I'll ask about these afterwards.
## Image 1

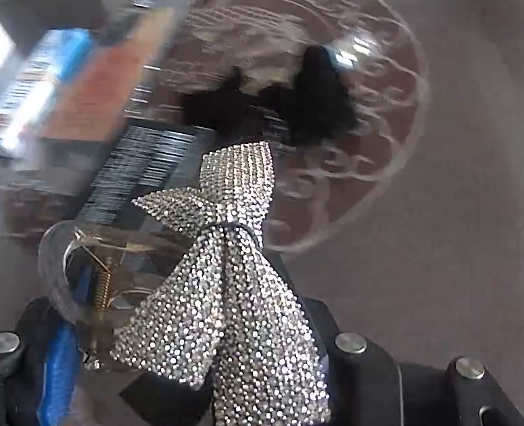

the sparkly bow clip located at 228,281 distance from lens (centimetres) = 9.5
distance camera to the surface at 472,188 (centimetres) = 20.8
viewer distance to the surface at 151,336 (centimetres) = 8.3
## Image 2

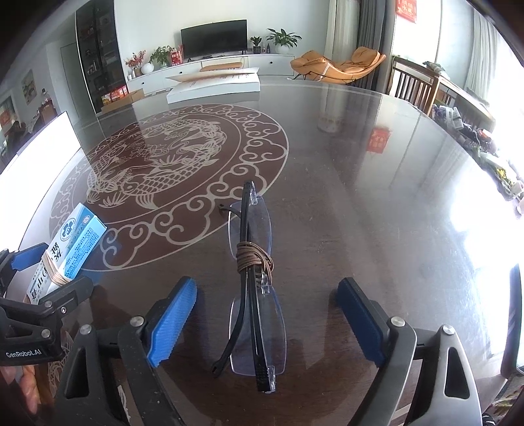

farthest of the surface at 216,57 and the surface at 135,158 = surface at 216,57
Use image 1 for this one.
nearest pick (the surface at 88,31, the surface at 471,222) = surface at 471,222
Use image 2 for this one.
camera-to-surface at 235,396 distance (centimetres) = 8.3
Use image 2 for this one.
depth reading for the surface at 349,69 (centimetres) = 144.3
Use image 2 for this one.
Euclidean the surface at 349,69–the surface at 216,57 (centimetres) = 173.2
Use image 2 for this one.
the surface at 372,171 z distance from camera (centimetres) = 20.0
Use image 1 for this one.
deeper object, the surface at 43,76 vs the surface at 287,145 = surface at 43,76
